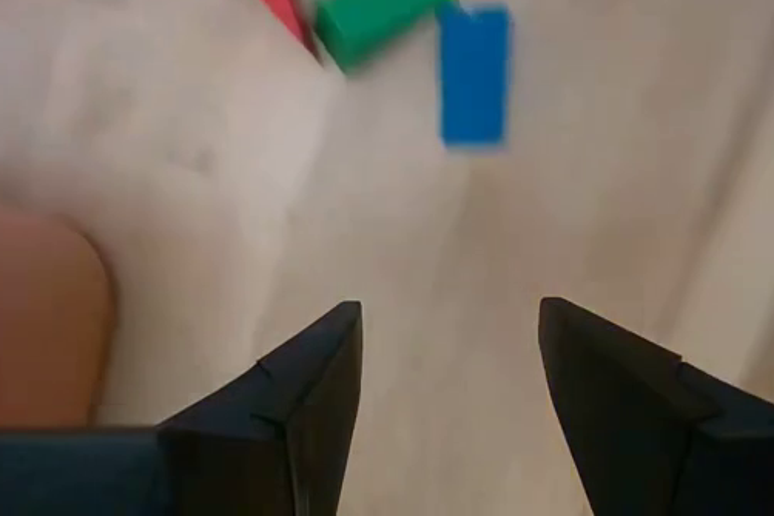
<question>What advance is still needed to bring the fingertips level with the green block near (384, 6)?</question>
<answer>About 14.5 cm.</answer>
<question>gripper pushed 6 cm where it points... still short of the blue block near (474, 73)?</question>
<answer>Yes</answer>
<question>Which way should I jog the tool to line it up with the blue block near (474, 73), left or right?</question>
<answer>From what I can see, right.</answer>
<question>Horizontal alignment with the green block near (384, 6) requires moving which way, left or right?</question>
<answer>I'm going with left.</answer>
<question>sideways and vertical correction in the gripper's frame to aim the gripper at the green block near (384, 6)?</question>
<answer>Move 1.8 cm left and 7.9 cm up.</answer>
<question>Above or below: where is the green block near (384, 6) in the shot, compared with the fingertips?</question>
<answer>The green block near (384, 6) appears above the fingertips in the shot.</answer>
